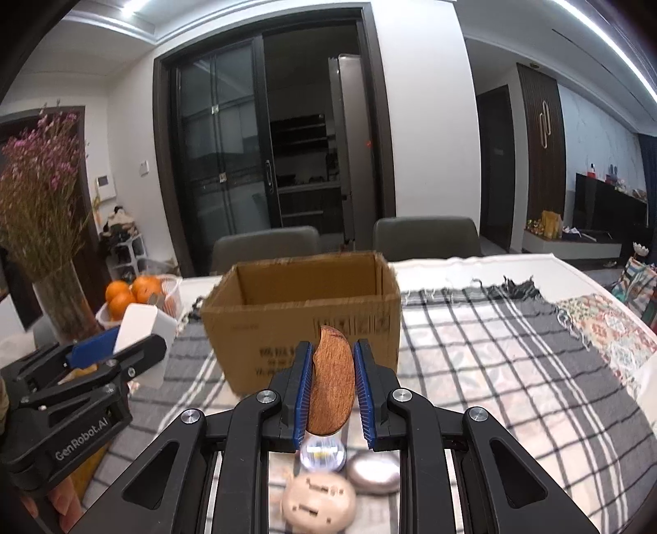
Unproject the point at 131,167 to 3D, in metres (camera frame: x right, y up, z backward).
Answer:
(-1.513, 0.867, -1.300)

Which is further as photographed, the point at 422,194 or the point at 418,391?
the point at 422,194

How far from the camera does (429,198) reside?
140.3 centimetres

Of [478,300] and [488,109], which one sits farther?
[488,109]

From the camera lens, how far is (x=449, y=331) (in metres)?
0.415

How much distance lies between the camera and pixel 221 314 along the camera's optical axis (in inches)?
10.26

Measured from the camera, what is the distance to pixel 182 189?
150.4 centimetres

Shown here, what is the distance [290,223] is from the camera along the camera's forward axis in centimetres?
343.2

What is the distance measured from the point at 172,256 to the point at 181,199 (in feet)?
1.398

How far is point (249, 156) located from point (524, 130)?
8.839 feet

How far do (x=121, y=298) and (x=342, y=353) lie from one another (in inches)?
21.36

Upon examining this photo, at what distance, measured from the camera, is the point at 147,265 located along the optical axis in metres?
1.493

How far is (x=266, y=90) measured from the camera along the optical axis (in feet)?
3.941

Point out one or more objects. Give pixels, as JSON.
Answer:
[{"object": "glass ball", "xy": [322, 452]}]

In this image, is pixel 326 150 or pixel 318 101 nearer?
pixel 318 101

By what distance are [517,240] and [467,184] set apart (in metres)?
1.653

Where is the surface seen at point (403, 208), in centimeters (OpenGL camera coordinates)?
(42.7, 44.7, -144.0)

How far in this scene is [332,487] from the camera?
0.583 ft
